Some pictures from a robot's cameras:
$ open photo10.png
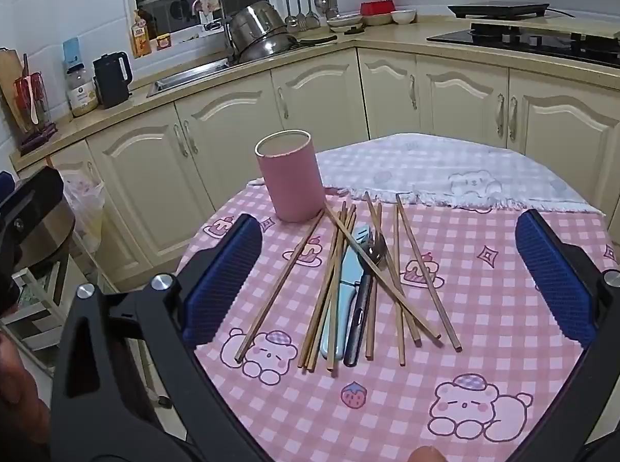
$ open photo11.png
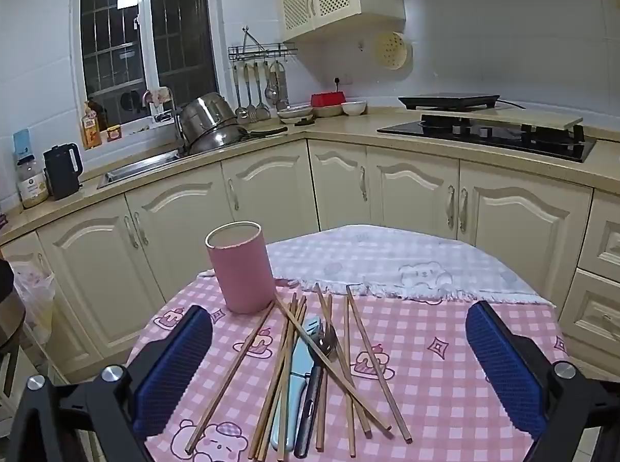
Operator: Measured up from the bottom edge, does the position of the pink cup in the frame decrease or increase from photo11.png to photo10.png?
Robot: Increase
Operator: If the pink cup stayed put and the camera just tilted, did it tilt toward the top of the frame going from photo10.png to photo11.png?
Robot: Yes
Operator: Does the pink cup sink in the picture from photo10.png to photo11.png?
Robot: Yes
